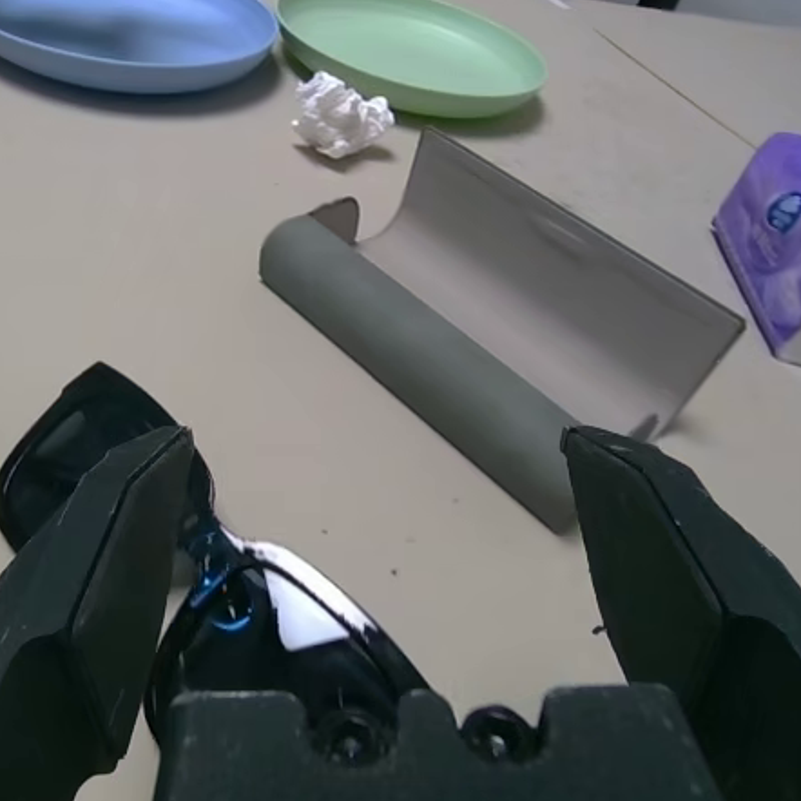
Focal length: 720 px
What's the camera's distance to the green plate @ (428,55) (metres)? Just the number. 0.509
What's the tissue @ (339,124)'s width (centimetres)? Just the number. 4.7
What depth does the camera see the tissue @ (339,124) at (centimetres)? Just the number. 36.9
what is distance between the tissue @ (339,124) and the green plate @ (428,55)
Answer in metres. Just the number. 0.186
